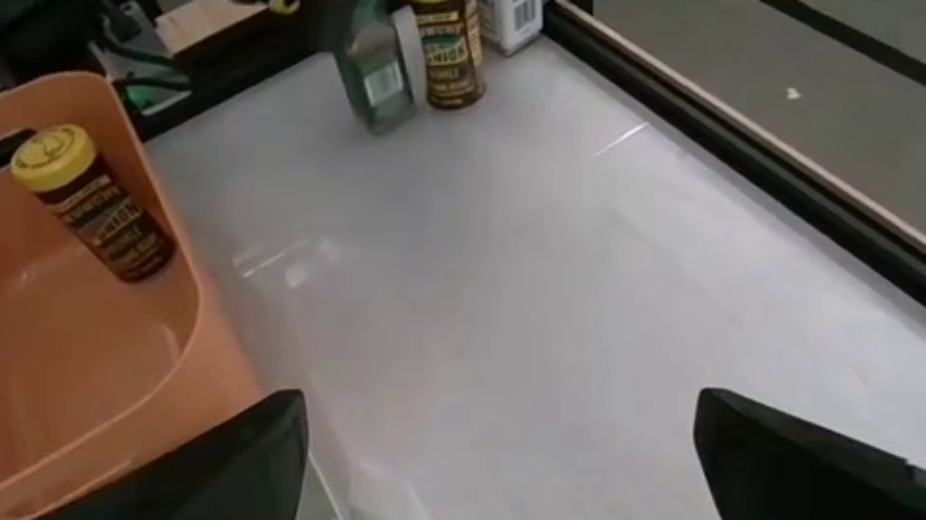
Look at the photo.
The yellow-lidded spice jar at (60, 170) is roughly 4 cm across.
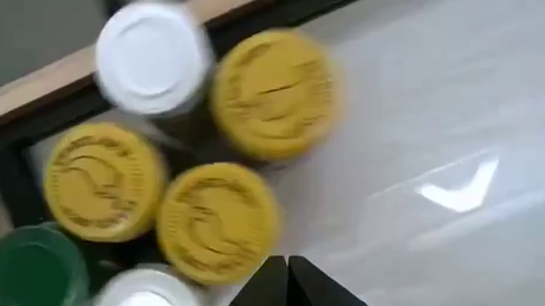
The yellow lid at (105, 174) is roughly 5 cm across.
